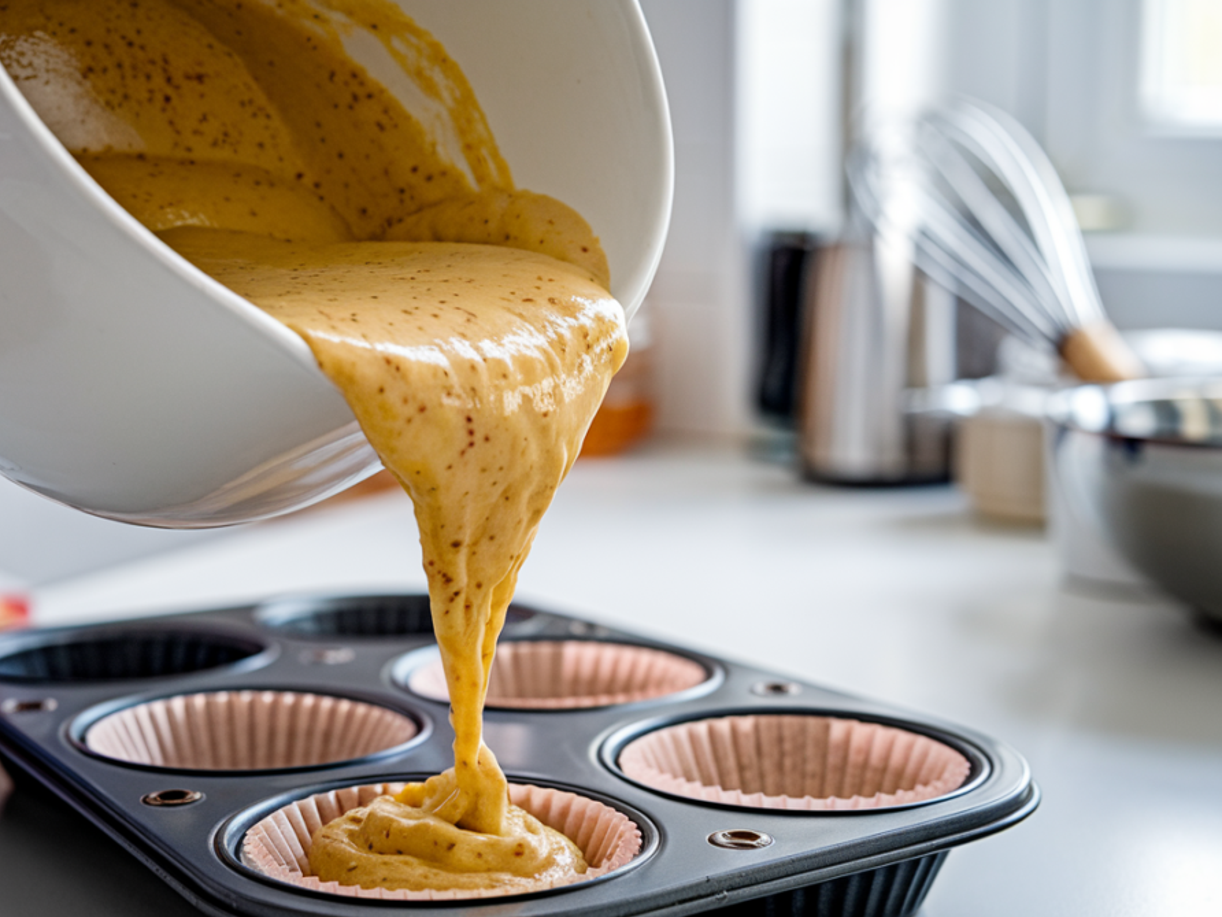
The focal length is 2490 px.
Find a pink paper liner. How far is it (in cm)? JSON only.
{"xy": [545, 805], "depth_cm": 50.5}
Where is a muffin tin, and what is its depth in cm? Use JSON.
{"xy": [534, 747], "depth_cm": 52.5}
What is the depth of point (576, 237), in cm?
50.4
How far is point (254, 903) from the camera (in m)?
0.45
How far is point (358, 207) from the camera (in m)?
0.52
